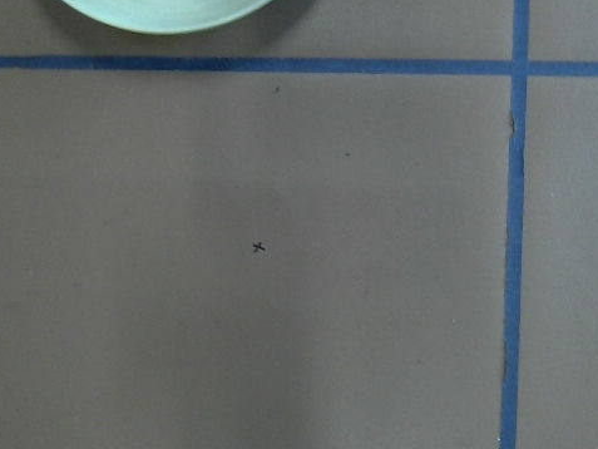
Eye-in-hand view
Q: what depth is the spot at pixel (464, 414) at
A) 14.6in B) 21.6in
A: A) 14.6in
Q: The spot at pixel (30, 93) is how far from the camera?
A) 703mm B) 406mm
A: B) 406mm
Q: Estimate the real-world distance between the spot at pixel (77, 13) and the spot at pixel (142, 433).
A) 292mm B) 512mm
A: A) 292mm
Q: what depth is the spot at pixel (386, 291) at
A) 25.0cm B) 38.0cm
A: B) 38.0cm
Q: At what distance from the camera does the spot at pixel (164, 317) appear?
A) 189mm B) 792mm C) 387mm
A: C) 387mm
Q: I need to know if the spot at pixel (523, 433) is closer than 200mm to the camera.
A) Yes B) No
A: B) No
